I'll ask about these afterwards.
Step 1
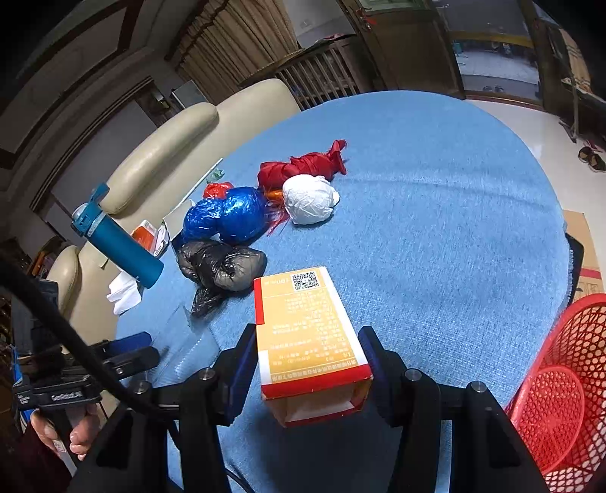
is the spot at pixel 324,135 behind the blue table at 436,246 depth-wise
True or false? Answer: true
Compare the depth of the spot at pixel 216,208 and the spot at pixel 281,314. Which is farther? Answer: spot at pixel 216,208
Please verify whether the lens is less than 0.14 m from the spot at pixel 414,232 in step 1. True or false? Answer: false
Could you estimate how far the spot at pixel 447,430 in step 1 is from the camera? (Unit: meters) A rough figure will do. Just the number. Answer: 0.09
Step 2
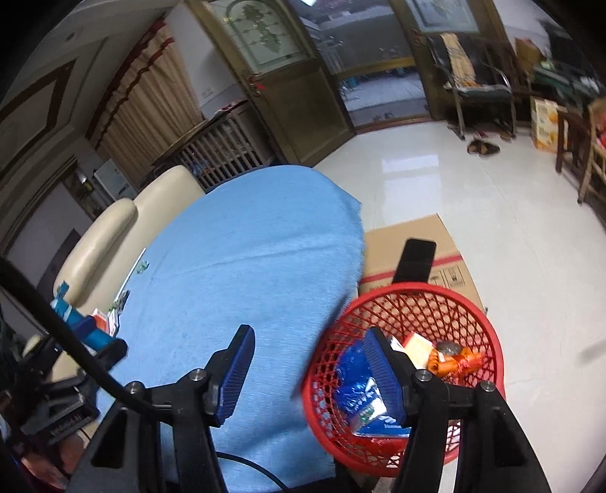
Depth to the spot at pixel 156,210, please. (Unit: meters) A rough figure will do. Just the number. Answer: 0.85
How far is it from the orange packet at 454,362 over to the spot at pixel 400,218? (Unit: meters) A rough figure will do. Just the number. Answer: 1.08
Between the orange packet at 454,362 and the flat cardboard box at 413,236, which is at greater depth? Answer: flat cardboard box
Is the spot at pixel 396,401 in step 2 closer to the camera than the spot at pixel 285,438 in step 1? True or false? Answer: true
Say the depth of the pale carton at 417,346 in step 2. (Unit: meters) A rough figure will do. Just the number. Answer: 0.30
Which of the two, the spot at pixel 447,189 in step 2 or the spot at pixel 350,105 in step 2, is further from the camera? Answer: spot at pixel 350,105 in step 2
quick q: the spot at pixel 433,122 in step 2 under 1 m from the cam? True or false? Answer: false
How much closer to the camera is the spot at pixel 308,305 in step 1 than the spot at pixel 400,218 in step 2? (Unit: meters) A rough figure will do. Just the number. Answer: 1.06
